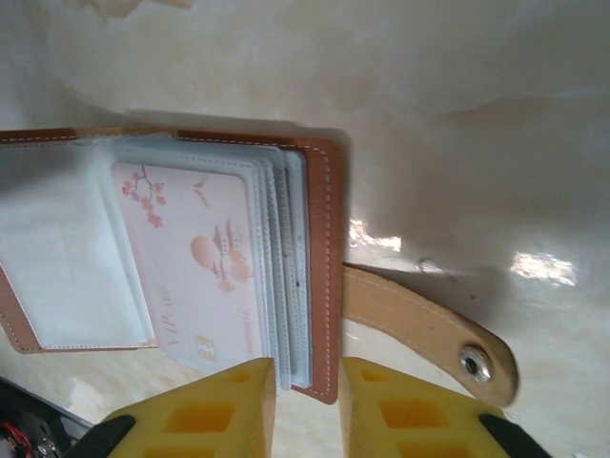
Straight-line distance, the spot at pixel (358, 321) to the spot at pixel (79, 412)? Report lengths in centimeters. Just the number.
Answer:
26.7
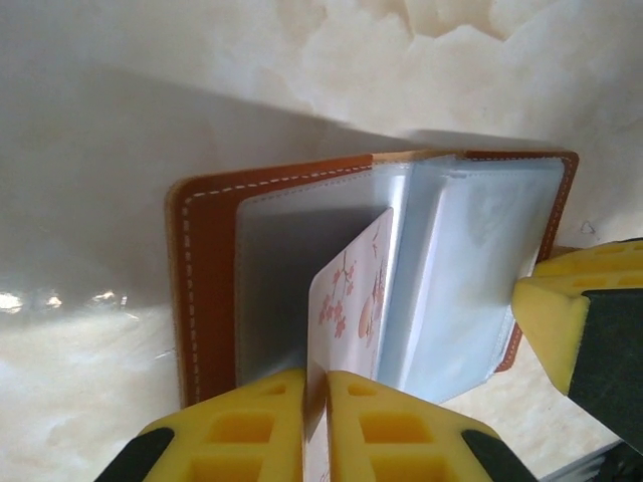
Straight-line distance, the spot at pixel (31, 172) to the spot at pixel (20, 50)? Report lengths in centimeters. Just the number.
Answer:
2.4
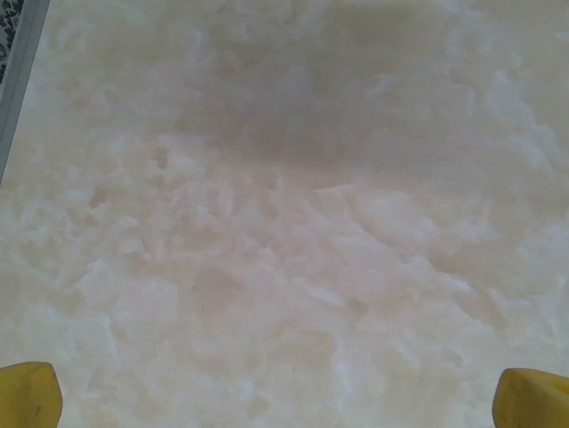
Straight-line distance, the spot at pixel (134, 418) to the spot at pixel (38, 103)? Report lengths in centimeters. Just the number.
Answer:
21.3
